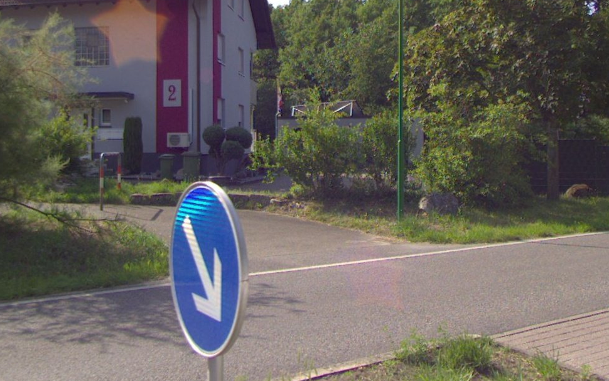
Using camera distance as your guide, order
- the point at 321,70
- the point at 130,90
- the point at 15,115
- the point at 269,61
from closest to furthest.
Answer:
the point at 15,115
the point at 130,90
the point at 321,70
the point at 269,61

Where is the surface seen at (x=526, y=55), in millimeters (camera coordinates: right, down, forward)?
(5461, -3231, 15376)

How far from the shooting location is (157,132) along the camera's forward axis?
78.1 feet

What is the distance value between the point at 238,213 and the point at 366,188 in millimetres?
3557

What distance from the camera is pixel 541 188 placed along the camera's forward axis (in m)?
17.5

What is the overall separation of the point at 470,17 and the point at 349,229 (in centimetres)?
939

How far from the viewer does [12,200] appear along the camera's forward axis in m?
10.2

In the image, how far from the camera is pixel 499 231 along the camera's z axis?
35.1 ft

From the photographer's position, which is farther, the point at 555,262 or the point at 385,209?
the point at 385,209

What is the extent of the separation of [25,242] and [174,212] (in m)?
3.68

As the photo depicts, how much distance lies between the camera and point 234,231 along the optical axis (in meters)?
10.2

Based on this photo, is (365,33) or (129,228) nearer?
(129,228)

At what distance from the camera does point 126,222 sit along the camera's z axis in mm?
9430

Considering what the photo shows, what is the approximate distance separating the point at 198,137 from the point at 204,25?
4203 millimetres

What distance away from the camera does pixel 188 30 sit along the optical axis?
76.9ft

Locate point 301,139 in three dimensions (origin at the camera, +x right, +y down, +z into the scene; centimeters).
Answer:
(-11, -118, 1487)

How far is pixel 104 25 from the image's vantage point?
78.0 feet

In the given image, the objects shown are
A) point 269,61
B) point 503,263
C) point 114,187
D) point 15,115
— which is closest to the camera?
point 503,263

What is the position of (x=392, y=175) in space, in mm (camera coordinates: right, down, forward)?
(2007, -343, 14493)

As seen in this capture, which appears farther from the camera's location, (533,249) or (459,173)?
(459,173)

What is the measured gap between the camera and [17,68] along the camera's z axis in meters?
7.49

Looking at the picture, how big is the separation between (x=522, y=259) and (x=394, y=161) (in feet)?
14.9

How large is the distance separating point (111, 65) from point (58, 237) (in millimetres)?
16756
